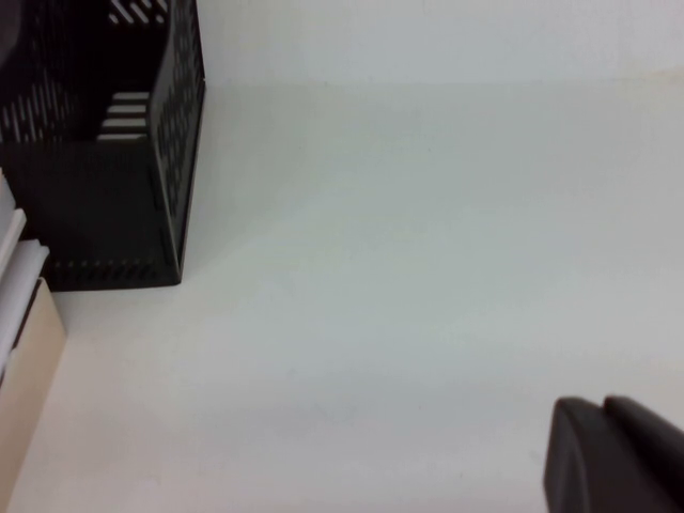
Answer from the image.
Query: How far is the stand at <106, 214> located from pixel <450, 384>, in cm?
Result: 20cm.
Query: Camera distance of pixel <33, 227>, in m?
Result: 0.33m.
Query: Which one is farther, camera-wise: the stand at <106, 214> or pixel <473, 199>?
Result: Pixel <473, 199>.
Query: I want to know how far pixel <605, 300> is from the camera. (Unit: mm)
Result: 389mm.
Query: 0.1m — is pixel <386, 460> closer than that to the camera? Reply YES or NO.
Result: NO.
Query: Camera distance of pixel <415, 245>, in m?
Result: 0.42m.
